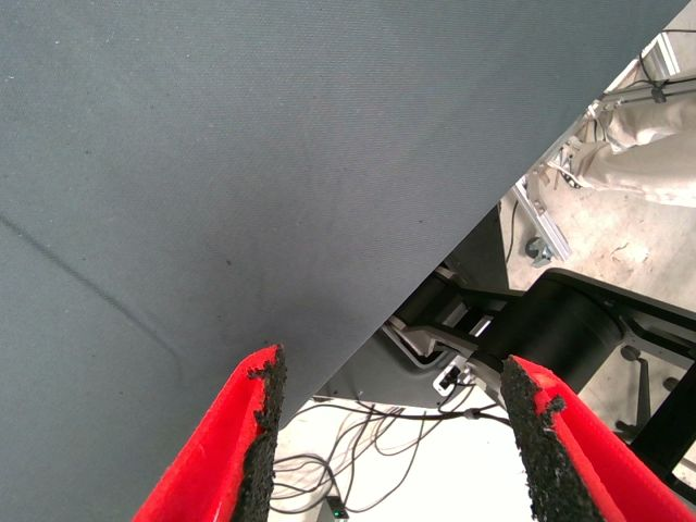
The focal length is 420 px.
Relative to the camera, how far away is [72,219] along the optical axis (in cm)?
17.6

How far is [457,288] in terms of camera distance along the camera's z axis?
846 millimetres

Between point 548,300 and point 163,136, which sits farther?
point 548,300

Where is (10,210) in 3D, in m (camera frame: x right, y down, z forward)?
(-0.139, -0.022, 0.168)

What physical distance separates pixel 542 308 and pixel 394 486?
1175 millimetres

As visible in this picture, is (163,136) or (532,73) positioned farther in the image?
(532,73)

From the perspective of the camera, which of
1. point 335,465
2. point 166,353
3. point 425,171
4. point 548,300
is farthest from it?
point 335,465

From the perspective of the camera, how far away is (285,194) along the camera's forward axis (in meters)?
0.21

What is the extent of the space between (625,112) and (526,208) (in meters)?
0.40

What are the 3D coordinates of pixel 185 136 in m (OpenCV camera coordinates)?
(-0.075, -0.057, 0.186)

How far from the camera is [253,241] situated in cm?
20.7

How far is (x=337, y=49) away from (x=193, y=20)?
6.6cm

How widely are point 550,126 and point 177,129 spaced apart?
0.708 feet

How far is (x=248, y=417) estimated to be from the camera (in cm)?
7.4

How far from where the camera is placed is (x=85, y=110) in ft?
0.56

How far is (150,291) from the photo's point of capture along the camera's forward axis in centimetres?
19.3

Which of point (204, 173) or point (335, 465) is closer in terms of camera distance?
point (204, 173)

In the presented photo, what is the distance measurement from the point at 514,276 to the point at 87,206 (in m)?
1.44

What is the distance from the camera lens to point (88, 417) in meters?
0.19

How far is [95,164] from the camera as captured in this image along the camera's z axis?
176mm

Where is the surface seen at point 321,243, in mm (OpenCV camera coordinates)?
(-17, -12, 220)

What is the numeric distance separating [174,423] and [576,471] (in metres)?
0.20

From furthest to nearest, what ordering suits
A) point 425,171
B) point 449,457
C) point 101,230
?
point 449,457
point 425,171
point 101,230
